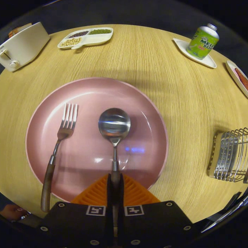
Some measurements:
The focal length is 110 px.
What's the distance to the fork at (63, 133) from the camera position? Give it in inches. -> About 6.3 in.
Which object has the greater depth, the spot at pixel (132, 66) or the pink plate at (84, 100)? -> The spot at pixel (132, 66).
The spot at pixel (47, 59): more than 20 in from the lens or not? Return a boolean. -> False
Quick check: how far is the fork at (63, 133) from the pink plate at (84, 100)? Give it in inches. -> About 2.8 in.
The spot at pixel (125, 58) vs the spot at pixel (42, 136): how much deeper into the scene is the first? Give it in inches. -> About 2.5 in.
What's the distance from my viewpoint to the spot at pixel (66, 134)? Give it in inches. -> About 6.3 in.
